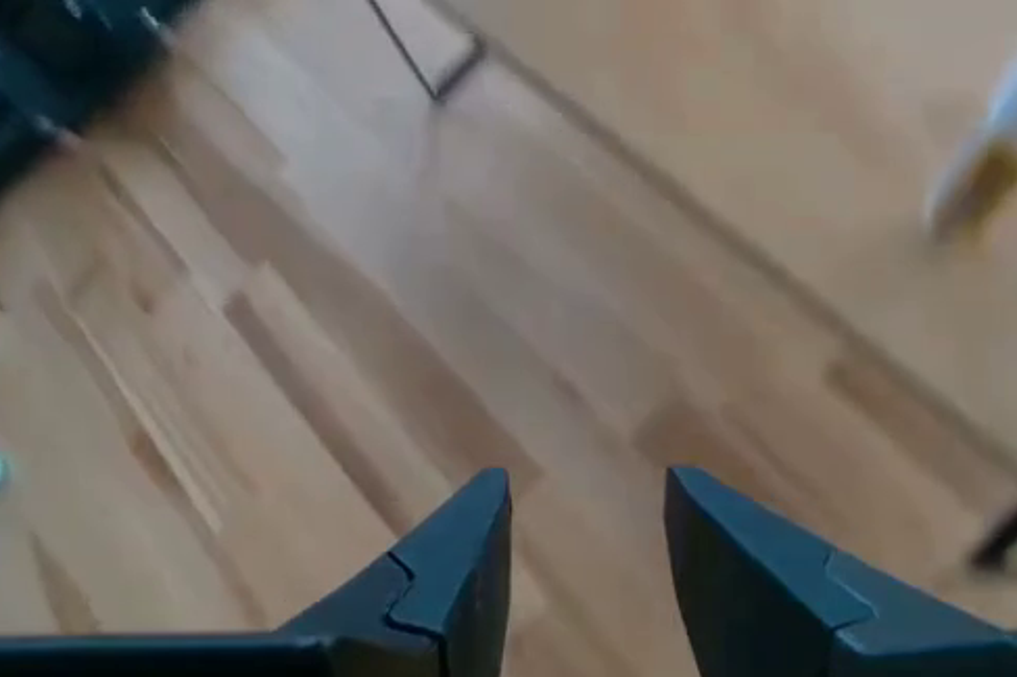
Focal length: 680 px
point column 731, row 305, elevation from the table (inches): 0.0
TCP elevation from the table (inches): 9.9
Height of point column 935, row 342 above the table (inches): 5.9
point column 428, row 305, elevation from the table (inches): 0.0
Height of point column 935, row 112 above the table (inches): 5.9
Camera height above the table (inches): 14.2
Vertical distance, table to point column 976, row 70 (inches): 5.9
